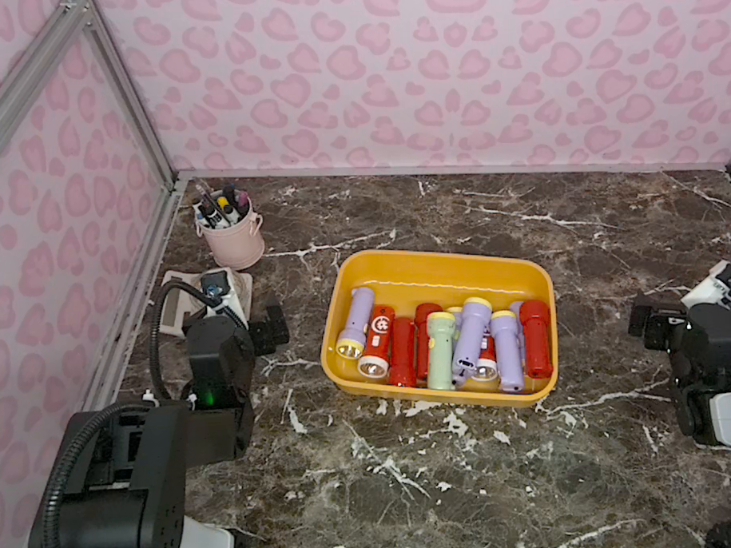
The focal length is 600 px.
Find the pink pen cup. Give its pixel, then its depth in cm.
(236, 246), 105.5 cm
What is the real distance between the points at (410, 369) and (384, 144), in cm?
48.6
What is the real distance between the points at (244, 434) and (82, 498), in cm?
25.0
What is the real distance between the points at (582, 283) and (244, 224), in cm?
59.7
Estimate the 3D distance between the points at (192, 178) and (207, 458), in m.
0.75
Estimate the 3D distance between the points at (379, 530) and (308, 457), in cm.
14.3
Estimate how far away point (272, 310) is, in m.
0.85
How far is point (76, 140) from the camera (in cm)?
97.4
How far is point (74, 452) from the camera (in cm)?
43.2
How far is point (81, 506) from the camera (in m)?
0.45
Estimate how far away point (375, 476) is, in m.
0.85
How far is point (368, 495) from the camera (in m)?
0.84
